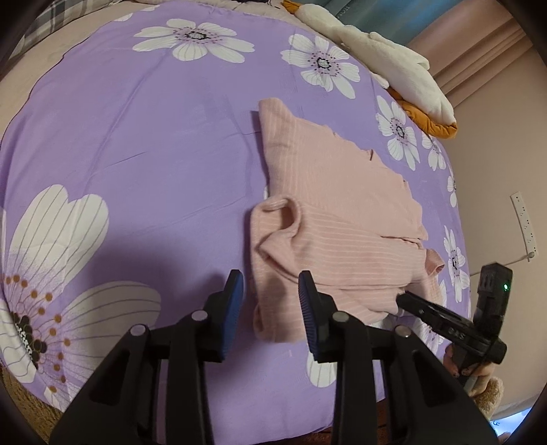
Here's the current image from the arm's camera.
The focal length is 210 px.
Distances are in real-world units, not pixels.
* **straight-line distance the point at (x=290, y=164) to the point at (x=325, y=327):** 6.2 in
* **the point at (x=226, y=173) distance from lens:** 7.4 in
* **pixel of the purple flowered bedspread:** (x=137, y=144)
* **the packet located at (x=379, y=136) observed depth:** not in frame
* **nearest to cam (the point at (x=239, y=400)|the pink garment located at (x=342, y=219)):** the point at (x=239, y=400)
